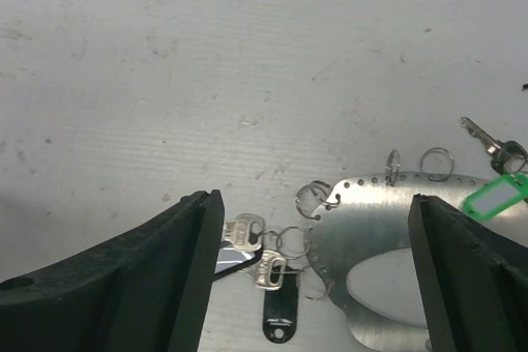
From the camera's view, which way would the tiny metal key at (507, 150) have to be slid to move it away from the gripper, right or left?
Right
If the camera were rotated 180 degrees about its viewing axis, would the green tag at (507, 189) appear to the right of the gripper?
No
